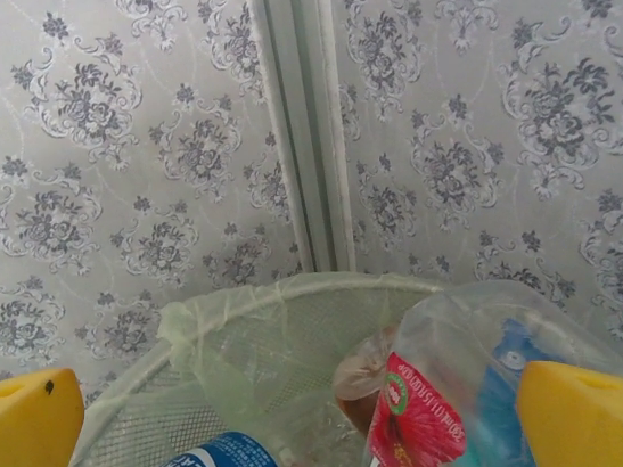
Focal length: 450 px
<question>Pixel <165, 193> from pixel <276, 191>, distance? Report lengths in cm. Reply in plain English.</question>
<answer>Going straight from pixel <165, 193> to pixel <276, 191> covers 10.4 cm.</answer>
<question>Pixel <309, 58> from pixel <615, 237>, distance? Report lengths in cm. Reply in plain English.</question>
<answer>Going straight from pixel <309, 58> to pixel <615, 237> covers 21.3 cm.</answer>
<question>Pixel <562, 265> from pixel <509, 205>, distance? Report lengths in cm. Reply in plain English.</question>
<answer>Going straight from pixel <562, 265> to pixel <509, 205> covers 4.3 cm.</answer>
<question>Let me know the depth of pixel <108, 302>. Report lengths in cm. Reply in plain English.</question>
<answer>Pixel <108, 302> lies at roughly 35.2 cm from the camera.</answer>
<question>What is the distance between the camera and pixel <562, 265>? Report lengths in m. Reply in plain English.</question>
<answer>Measured from the camera, pixel <562, 265> is 0.248 m away.</answer>
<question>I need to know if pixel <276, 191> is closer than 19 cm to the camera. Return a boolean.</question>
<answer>False</answer>
